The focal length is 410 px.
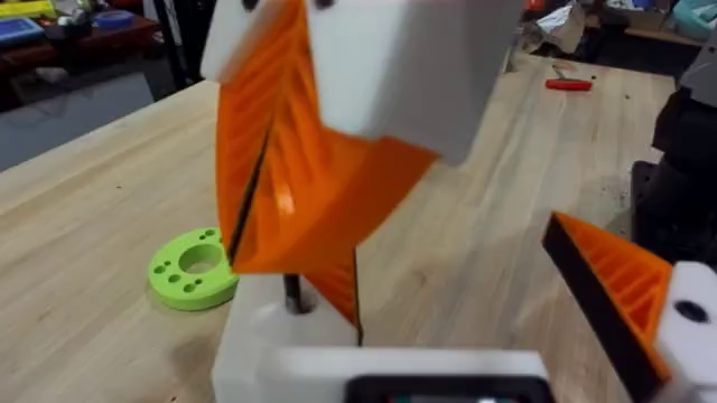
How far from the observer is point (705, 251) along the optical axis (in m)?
0.385

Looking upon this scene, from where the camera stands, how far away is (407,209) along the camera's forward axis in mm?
461

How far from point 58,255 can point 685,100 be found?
58.9 centimetres

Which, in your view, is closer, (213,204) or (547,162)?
(213,204)

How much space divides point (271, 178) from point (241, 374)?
53 mm

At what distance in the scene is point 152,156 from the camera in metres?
0.548

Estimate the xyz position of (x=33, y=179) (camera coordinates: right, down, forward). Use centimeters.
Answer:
(-39.8, -3.2, 50.3)

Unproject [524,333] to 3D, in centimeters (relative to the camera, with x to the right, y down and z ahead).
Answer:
(14.0, 10.5, 33.6)

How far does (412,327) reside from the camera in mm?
339

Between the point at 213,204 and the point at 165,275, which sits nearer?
the point at 165,275

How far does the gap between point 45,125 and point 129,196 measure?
1161 mm

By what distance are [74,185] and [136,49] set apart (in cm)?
121.0

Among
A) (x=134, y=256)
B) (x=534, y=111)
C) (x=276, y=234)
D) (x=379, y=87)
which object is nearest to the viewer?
(x=379, y=87)

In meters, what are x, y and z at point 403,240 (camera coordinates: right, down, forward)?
(0.050, 0.036, 0.422)

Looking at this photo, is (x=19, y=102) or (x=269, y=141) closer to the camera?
(x=269, y=141)

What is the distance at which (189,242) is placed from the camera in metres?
0.388

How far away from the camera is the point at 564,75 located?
78.3 cm

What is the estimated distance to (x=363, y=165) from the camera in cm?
8.5

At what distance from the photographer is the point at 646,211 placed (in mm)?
436

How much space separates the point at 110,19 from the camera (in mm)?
1421

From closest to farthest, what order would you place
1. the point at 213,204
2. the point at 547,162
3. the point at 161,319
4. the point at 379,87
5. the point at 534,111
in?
the point at 379,87 → the point at 161,319 → the point at 213,204 → the point at 547,162 → the point at 534,111

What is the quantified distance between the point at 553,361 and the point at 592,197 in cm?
24.5

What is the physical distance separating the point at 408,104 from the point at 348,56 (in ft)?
0.050
